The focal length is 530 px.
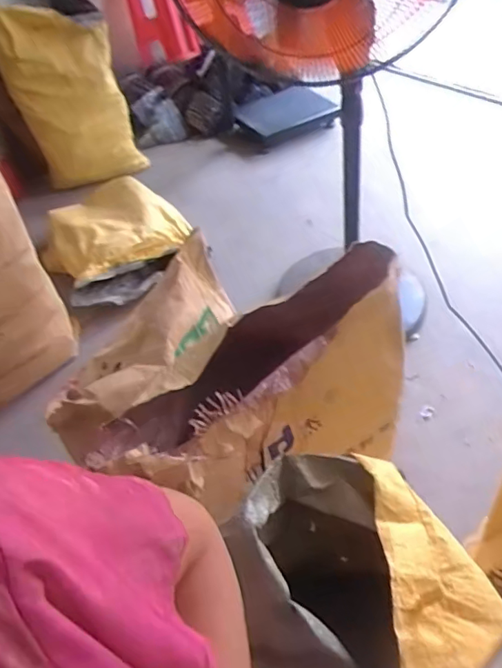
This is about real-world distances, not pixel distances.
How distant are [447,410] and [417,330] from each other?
0.243 metres

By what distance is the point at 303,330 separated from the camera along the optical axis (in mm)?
742

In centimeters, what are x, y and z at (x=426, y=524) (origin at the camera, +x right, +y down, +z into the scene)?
(18.3, 19.8, 55.2)

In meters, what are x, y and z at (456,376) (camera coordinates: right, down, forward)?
(0.537, 0.111, 1.383)

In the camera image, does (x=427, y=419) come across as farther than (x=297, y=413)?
Yes

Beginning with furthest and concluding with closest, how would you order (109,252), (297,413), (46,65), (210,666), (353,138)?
(46,65)
(109,252)
(353,138)
(297,413)
(210,666)

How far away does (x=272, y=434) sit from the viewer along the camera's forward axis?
26.15 inches

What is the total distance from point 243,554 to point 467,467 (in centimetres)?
91.4

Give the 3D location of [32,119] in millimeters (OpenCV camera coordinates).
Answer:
(-733, -719, 1774)

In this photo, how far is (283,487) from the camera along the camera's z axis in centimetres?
60.5

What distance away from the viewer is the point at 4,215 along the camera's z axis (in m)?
1.172

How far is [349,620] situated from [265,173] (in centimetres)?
144.7

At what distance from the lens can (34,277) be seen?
1265mm

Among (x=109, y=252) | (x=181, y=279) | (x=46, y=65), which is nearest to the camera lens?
(x=181, y=279)

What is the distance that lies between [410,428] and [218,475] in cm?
80.1

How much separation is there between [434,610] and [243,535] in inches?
7.59

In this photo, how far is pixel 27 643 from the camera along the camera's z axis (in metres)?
0.179

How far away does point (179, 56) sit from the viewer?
88.96 inches

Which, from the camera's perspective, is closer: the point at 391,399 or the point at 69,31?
the point at 391,399

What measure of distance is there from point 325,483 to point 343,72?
754 mm

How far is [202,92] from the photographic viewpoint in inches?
81.61

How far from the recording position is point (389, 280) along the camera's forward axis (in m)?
0.650

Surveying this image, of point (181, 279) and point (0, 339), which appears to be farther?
point (0, 339)
